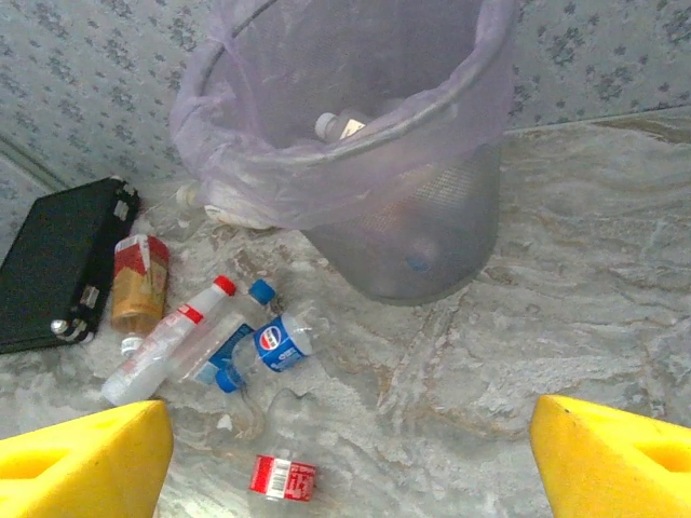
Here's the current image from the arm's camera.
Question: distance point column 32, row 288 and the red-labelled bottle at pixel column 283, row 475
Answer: ~530 mm

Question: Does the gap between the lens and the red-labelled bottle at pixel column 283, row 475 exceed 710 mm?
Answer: no

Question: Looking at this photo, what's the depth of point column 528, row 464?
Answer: ~380 mm

